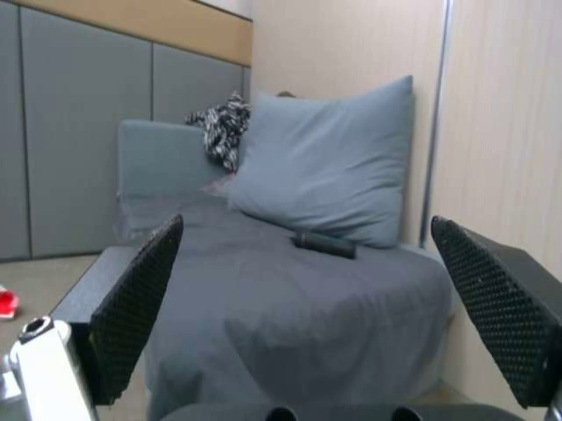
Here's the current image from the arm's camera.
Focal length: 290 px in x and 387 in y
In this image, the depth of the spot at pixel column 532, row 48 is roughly 654 mm.
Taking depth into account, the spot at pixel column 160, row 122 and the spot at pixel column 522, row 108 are 1442 mm apart.
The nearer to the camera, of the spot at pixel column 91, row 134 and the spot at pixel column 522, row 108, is the spot at pixel column 522, row 108.
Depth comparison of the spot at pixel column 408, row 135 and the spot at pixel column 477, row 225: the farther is the spot at pixel column 408, row 135.
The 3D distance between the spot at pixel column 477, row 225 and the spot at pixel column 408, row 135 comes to 274 mm.
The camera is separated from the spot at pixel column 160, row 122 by 1465 mm.
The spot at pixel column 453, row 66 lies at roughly 797 mm from the camera.
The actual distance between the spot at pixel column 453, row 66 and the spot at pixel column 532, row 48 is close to 171 mm.
